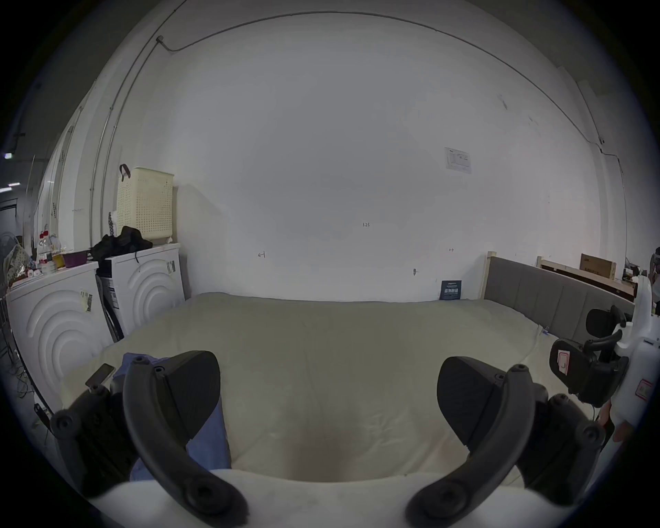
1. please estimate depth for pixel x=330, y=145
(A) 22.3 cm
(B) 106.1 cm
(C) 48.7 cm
B
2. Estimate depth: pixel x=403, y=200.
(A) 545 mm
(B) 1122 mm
B
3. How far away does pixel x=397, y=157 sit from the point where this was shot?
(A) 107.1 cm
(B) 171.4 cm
A
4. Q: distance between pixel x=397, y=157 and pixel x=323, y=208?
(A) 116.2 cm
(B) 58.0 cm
B
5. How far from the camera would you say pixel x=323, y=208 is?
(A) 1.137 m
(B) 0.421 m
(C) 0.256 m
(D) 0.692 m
A
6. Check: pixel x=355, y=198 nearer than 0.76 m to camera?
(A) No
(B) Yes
A
